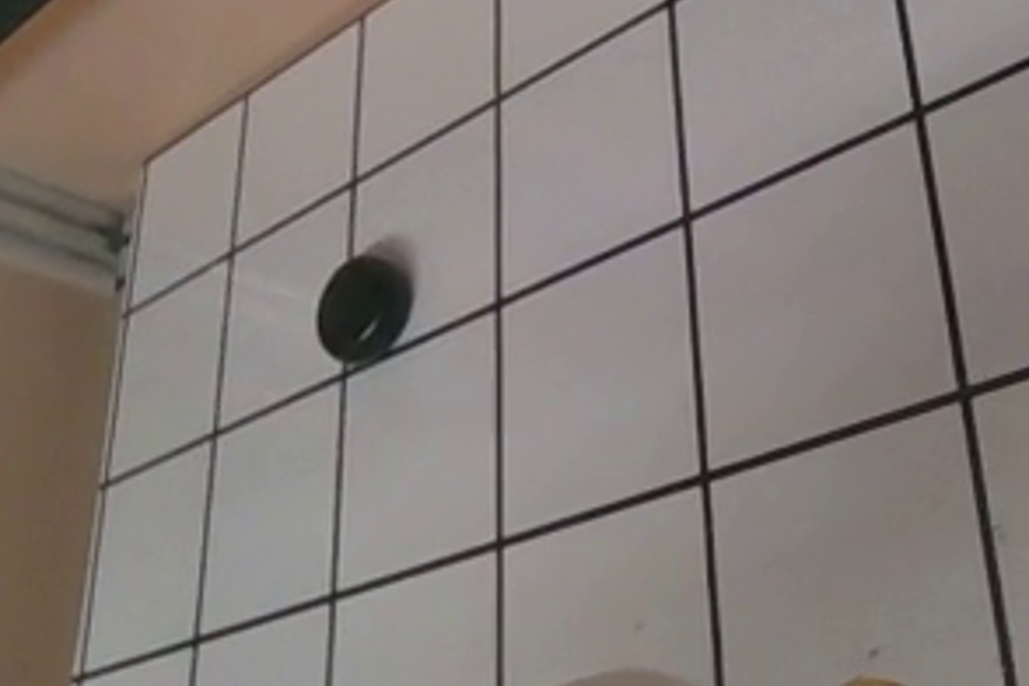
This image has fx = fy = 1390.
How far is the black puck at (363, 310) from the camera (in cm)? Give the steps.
True span ≈ 4.9 cm
Edge pixels: (339, 359), (389, 259)
Span in pixels = √((389 − 339)² + (359 − 259)²) = 112 px
Distance from the camera = focal length × true span ÷ span in pixels = 1390 × 4.9 ÷ 112 = 60.8 cm
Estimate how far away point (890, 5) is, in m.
0.482
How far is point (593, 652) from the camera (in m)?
0.474
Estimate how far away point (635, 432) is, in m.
0.495
